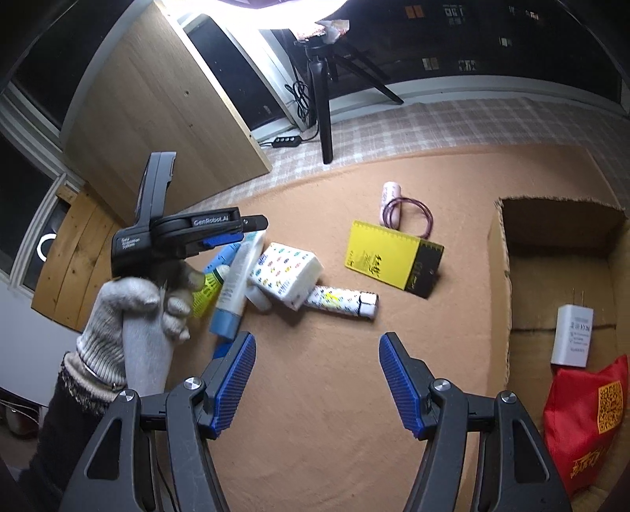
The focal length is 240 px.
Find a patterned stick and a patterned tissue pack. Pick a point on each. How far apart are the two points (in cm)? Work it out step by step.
Patterned stick: at (341, 301), depth ≈ 22.5 cm
Patterned tissue pack: at (288, 272), depth ≈ 23.4 cm
Gap across the image ≈ 5.7 cm
Depth gap = 23.4 − 22.5 = 0.9 cm
Total distance = √(gap across the image² + depth gap²) = √(5.7² + 0.9²) = 5.8 cm
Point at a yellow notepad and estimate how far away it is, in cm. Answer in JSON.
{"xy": [390, 256], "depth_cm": 22.1}
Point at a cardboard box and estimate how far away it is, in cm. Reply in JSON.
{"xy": [500, 276], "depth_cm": 13.3}
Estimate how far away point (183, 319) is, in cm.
20.1
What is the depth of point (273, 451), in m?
0.20
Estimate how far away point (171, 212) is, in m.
0.52
